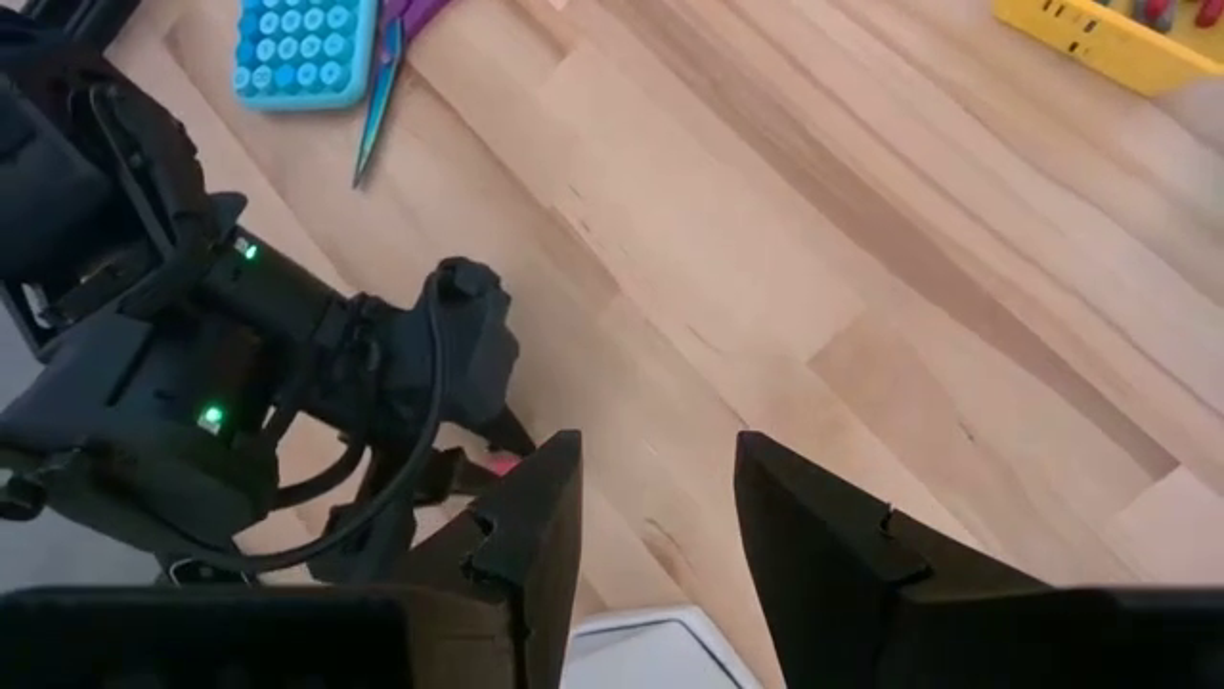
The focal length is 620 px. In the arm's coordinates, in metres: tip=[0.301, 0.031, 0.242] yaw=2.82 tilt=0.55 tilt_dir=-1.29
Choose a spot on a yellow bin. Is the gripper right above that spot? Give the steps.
Yellow bin: at (1150, 60)
Where the gripper would land: (771, 417)
Gap right in the picture ~ 0.167 m
Gap up in the picture ~ 0.159 m
Picture right, in the arm's axes = (cos(yaw), sin(yaw)) = (cos(2.82), sin(2.82)) = (-0.949, 0.316)
Picture up, in the arm's axes = (-sin(yaw), cos(yaw)) = (-0.316, -0.949)
Move = gap right * picture right + gap up * picture up = 0.167 * (-0.949, 0.316) + 0.159 * (-0.316, -0.949) = (-0.209, -0.098) m
New position = tip + move = (0.301, 0.031) + (-0.209, -0.098) = (0.092, -0.067) m
Length of the move = sqrt((-0.209)**2 + (-0.098)**2) = 0.231 m
Lined up (within 0.02 m)? 0.231 >= 0.02, so no
